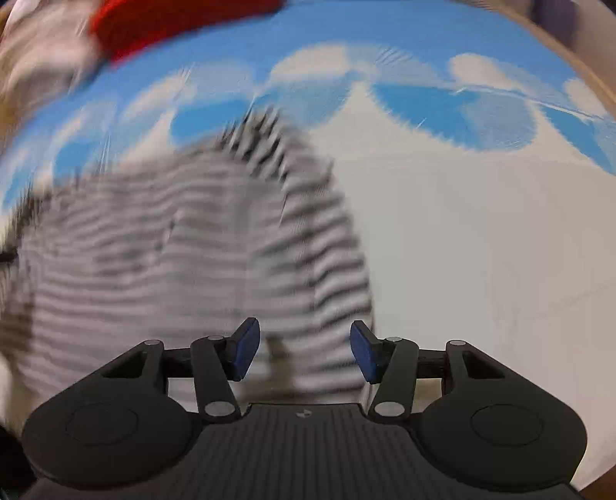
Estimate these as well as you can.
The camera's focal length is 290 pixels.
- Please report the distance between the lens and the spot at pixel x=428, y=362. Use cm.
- Approximately 8.4 cm.
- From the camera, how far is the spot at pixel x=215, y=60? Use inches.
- Around 18.1 in.
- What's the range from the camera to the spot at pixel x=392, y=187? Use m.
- About 0.266 m.
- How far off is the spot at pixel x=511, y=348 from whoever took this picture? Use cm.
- It's about 18.6 cm away.
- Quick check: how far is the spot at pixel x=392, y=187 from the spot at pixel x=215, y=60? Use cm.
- Somewhere around 46.4 cm.
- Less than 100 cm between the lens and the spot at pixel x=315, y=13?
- Yes
